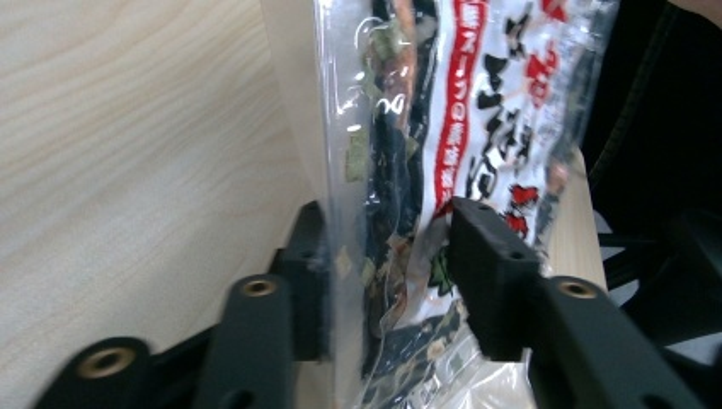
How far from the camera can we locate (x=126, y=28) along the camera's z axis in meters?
0.20

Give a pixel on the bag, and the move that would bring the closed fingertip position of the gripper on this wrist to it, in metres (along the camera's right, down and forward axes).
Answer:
(443, 171), offset (0.013, -0.017, -0.013)

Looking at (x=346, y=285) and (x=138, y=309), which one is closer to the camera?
(x=346, y=285)

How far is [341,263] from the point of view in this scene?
85 millimetres

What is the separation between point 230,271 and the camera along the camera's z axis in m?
0.15

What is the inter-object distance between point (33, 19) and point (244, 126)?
0.10m

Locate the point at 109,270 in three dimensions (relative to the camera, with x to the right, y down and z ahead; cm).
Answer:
(-9.0, 2.3, 13.1)

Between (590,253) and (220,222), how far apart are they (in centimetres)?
28.5

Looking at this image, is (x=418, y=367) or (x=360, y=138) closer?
(x=360, y=138)

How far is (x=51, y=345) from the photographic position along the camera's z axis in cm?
11.2

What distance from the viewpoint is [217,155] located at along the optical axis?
0.18m

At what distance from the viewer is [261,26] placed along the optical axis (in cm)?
25.7

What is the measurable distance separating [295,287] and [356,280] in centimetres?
1.9

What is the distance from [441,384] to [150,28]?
0.24m

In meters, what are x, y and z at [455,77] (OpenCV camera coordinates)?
(0.024, -0.032, 0.094)

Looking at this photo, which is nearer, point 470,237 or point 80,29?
point 470,237

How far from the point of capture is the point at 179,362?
6.2 cm

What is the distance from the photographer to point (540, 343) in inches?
2.73
